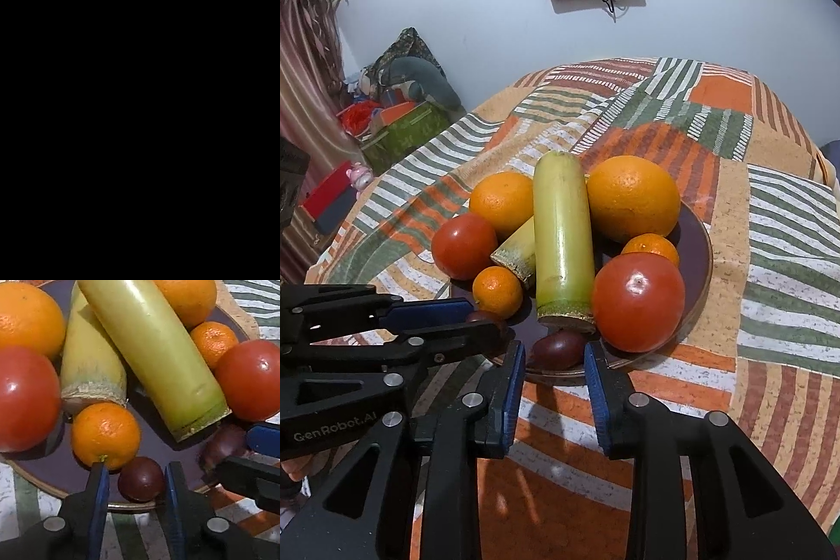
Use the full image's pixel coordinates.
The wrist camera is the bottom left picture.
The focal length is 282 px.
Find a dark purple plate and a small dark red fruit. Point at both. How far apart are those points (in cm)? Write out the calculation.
Dark purple plate: pixel (46, 466), depth: about 13.5 cm
Small dark red fruit: pixel (141, 479), depth: about 12.5 cm
Gap in the image plane: about 4.8 cm
Depth gap = 13.5 - 12.5 = 1.0 cm
Total distance = sqrt(gap in the image plane^2 + depth gap^2) = sqrt(4.8^2 + 1.0^2) = 4.9 cm
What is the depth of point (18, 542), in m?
0.071
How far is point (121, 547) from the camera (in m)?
0.125
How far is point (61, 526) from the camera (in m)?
0.075
